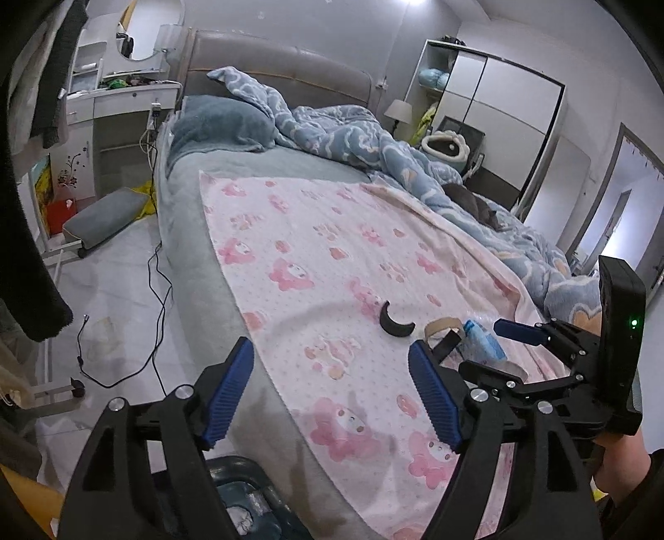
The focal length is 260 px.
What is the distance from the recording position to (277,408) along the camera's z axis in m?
0.22

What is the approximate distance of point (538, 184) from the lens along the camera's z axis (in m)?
1.57

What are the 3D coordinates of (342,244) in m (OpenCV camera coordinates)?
(0.022, -0.052, 0.431)

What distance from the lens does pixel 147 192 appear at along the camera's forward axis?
3.616 ft

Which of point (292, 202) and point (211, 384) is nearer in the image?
point (211, 384)

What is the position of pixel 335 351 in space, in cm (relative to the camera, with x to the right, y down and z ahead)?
(0.6, 8.0, 26.1)

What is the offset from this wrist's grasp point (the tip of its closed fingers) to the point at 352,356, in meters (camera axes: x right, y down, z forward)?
(0.024, 0.051, 0.131)

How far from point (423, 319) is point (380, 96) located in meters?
2.34

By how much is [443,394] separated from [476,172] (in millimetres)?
2328

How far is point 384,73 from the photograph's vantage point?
1789 millimetres

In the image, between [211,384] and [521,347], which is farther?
[521,347]

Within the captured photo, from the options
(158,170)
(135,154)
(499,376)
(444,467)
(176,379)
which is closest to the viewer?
(499,376)

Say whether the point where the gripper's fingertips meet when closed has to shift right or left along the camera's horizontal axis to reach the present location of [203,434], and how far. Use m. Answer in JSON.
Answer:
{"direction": "left", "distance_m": 0.037}

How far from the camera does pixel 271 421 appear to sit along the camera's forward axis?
8.54 inches

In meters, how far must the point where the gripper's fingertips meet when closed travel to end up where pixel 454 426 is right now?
0.08

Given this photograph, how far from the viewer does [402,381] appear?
24.7 cm

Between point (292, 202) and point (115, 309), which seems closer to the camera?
point (292, 202)

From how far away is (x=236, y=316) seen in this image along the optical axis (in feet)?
0.93

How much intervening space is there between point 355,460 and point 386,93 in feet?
8.68

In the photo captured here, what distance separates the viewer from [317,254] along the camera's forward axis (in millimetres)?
385

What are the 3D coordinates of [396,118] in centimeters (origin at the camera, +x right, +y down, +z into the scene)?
(64.0, -149.9, 204.6)

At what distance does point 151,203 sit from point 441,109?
2.52 m

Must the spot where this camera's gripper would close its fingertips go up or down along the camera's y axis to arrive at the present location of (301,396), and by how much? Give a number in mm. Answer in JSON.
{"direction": "down", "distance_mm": 78}

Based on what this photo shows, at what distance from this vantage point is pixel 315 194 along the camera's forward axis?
0.57m

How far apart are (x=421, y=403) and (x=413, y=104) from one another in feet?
9.45

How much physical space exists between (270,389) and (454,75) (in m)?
2.81

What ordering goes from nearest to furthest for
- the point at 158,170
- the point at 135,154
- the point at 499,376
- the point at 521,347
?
the point at 499,376
the point at 521,347
the point at 158,170
the point at 135,154
